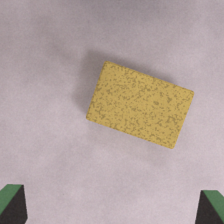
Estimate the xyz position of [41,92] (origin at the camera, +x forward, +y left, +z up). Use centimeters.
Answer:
(26.0, 8.2, 2.2)

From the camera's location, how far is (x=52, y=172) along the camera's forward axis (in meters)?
0.259

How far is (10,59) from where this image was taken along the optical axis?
0.260m

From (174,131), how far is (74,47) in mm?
144

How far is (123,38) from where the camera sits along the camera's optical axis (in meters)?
0.260

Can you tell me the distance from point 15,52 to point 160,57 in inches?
6.49

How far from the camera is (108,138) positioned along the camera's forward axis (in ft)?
0.849

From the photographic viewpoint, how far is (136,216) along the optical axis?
0.257 m

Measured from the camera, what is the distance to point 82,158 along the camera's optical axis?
0.848 ft

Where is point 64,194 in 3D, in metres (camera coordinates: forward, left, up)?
(0.258, 0.057, -0.099)

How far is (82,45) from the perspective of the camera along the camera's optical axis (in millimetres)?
260

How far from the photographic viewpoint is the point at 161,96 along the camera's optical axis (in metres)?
0.226

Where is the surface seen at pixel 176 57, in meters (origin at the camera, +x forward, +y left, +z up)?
(0.260, -0.072, 0.060)

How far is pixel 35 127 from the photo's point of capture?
259 millimetres
